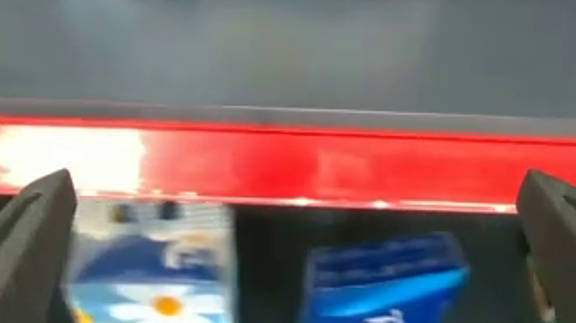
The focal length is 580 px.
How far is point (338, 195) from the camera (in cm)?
28.7
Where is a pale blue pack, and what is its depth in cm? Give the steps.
Location: (151, 286)
Edge pixels: (67, 295), (233, 299)
Size in pixels = √((233 − 67)² + (299 − 295)²) = 166 px
True size ≈ 13.7 cm
Distance from the camera = focal length × true size ÷ size in pixels = 580 × 13.7 ÷ 166 = 47.9 cm
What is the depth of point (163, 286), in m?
0.470
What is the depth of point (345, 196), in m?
0.287
